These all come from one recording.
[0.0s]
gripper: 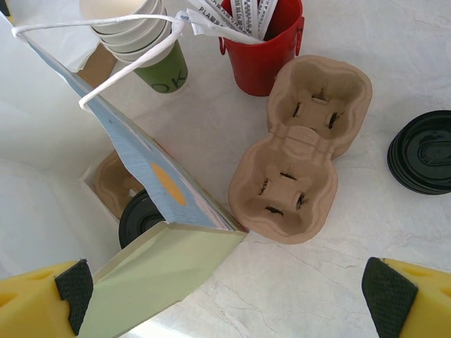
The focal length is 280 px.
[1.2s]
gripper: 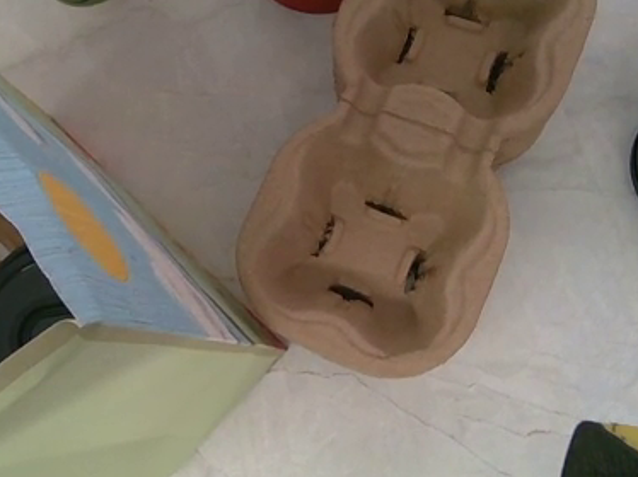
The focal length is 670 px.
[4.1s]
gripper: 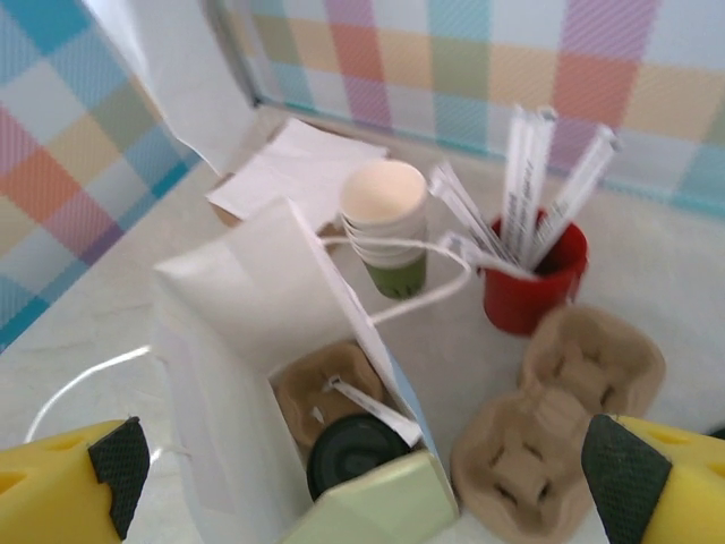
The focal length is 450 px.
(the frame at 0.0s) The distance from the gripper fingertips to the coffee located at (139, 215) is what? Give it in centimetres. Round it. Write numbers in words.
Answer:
twenty centimetres
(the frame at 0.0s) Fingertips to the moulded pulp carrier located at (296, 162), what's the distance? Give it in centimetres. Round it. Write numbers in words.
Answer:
twenty-three centimetres
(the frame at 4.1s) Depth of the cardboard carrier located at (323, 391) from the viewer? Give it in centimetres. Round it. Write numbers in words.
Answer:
fifty-two centimetres
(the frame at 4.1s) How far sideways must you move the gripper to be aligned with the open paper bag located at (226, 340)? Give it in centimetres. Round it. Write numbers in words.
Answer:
twelve centimetres to the left
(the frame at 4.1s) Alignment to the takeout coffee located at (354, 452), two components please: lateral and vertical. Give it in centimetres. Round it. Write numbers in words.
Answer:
one centimetre to the left and twenty-one centimetres down
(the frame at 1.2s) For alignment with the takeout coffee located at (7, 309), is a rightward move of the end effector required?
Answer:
no
